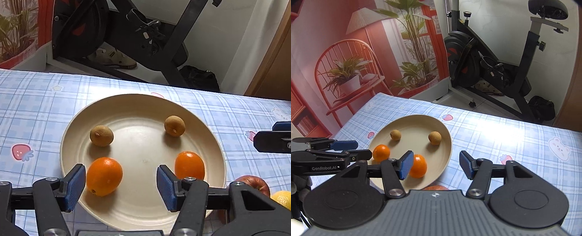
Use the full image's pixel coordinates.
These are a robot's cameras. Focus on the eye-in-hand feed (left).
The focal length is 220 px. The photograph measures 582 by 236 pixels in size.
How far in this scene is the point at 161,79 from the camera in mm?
1191

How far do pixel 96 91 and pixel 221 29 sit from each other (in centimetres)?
97.9

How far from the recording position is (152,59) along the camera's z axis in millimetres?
1011

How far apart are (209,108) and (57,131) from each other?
0.820 ft

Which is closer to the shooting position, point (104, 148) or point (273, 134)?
point (273, 134)

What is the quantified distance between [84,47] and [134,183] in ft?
3.20

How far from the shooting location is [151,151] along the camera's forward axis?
0.28m

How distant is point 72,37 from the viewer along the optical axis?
1.03 meters

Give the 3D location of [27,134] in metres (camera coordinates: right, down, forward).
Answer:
(-0.152, 0.022, 0.257)

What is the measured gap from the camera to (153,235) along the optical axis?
59 millimetres

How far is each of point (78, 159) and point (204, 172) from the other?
0.14m

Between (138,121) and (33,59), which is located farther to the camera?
(33,59)

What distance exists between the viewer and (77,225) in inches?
7.73

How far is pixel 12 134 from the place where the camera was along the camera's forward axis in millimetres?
251

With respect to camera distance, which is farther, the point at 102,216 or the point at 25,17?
the point at 25,17

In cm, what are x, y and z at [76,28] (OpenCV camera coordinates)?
(-33.8, -44.8, 100.0)

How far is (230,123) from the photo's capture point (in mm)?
358
